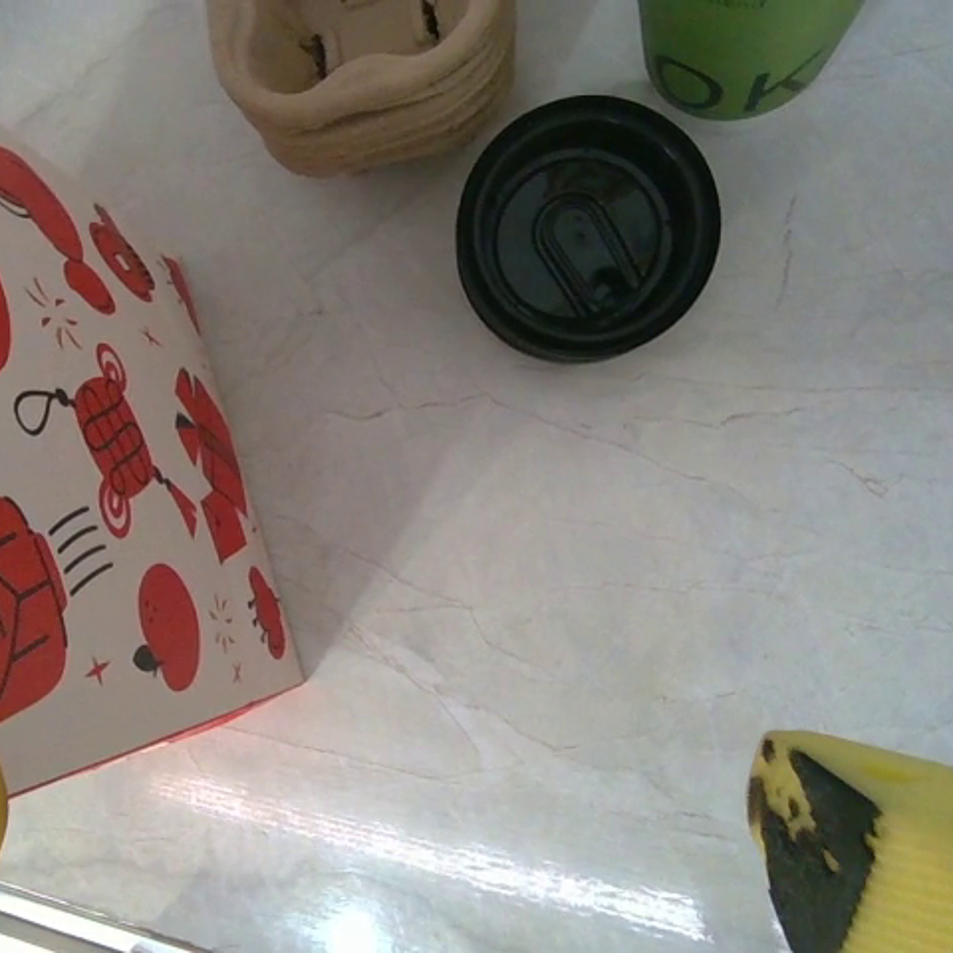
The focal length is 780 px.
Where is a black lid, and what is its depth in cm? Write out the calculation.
Pixel: (590, 207)
Edges: (588, 96), (588, 360)
Apparent size = 360 - 96 = 264 px
Actual size ~ 9.1 cm
Distance = focal length * actual size / apparent size = 780 * 9.1 / 264 = 26.9 cm
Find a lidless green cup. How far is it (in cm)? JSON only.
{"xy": [721, 58], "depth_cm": 25.1}
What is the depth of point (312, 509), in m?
0.338
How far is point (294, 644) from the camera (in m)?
0.334
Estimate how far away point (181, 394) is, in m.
0.289
